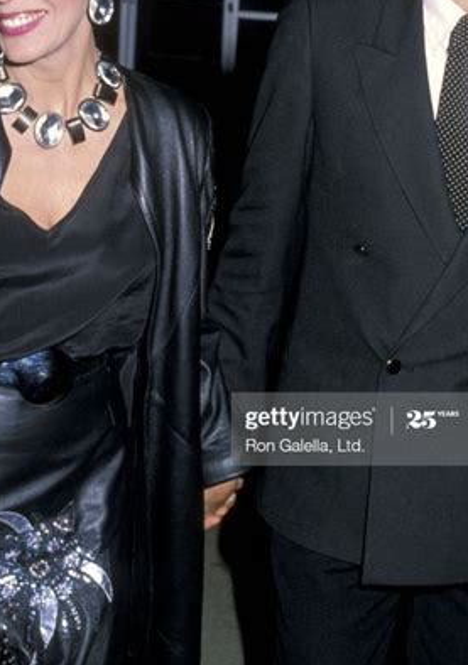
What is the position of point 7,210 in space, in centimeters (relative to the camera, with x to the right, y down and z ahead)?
(-40, -22, 219)

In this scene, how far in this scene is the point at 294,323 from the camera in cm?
246

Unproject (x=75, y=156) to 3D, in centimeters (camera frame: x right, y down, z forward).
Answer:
(-30, -33, 231)

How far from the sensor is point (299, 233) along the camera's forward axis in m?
2.42

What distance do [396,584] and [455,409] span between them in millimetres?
371

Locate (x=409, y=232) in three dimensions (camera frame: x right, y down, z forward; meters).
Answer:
(0.33, -0.19, 2.26)

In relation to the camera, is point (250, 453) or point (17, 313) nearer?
point (17, 313)

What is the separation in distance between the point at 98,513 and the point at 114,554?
10 centimetres

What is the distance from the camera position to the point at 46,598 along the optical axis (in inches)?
91.7

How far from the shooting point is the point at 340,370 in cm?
239

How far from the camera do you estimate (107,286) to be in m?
2.27

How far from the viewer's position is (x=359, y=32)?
2297 millimetres

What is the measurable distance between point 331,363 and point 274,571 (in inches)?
19.1

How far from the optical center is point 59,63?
2.29 m

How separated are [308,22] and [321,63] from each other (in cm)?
8

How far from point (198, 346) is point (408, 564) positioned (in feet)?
1.93

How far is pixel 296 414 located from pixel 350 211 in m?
0.42

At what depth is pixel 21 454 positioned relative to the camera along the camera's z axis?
2247 millimetres

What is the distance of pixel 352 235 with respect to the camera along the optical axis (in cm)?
231
